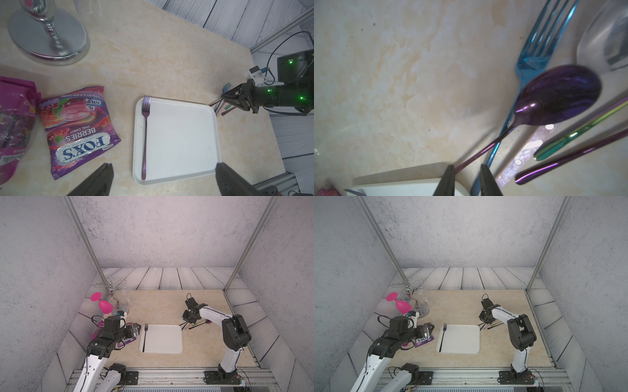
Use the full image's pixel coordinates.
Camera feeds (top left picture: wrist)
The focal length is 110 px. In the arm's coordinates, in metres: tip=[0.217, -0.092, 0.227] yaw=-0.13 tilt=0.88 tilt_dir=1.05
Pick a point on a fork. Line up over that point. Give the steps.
Fork: at (145, 132)
Spot straight below the gripper: (125, 150)
Offset right in the image ≈ 0.049 m
Offset up in the image ≈ 0.042 m
Image right, in the arm's axes = (cos(yaw), sin(yaw)) = (cos(-0.13), sin(-0.13)) = (0.992, -0.130)
Image up, in the arm's axes = (-sin(yaw), cos(yaw)) = (0.130, 0.992)
Move = offset right * image right + offset up * image up = 0.049 * (0.992, -0.130) + 0.042 * (0.130, 0.992) = (0.054, 0.035) m
Goal = tip + move = (0.217, -0.092) + (0.054, 0.035) = (0.271, -0.057) m
Distance to move = sqrt(0.054^2 + 0.035^2) = 0.064 m
Lined up before moving (within 0.02 m)? 0.064 >= 0.02, so no
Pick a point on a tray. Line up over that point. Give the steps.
Tray: at (183, 135)
Spot straight below the gripper: (125, 150)
Offset right in the image ≈ 0.177 m
Offset up in the image ≈ 0.036 m
Image right, in the arm's axes = (cos(yaw), sin(yaw)) = (cos(-0.13), sin(-0.13)) = (0.992, -0.130)
Image up, in the arm's axes = (-sin(yaw), cos(yaw)) = (0.130, 0.992)
Move = offset right * image right + offset up * image up = 0.177 * (0.992, -0.130) + 0.036 * (0.130, 0.992) = (0.180, 0.013) m
Goal = tip + move = (0.217, -0.092) + (0.180, 0.013) = (0.397, -0.079) m
Distance to move = sqrt(0.180^2 + 0.013^2) = 0.180 m
Lined up before moving (within 0.02 m)? 0.180 >= 0.02, so no
